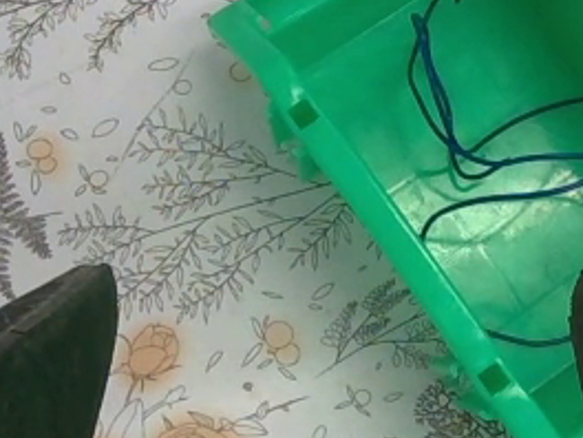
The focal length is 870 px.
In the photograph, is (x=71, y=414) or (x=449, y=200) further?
(x=449, y=200)

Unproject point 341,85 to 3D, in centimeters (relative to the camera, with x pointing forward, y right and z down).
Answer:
(31.8, 1.9, -4.9)

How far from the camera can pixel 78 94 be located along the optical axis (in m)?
0.323

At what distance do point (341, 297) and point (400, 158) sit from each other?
0.055m

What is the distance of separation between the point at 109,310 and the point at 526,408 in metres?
0.126

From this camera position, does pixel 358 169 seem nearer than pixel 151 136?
Yes

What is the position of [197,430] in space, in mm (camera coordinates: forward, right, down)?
(306, -32, 73)

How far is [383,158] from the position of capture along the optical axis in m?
0.314

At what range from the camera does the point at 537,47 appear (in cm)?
31.8

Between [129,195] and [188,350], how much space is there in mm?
60

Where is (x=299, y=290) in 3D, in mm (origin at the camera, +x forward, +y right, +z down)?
(312, 3, 26)

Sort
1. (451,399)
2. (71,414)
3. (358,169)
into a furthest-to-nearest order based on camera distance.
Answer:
(451,399) > (358,169) > (71,414)

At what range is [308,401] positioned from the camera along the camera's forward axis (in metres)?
0.307

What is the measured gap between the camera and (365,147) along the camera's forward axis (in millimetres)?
315

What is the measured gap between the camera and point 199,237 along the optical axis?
0.315m

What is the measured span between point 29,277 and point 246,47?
0.118 m

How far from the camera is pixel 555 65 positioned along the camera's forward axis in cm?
31.6

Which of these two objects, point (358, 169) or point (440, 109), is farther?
point (440, 109)

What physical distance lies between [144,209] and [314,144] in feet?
0.321

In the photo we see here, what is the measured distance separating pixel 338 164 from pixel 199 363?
0.106 meters

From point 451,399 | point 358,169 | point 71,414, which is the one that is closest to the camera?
point 71,414

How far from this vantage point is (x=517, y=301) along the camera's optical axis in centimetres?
30.7

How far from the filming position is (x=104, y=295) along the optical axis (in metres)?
0.149
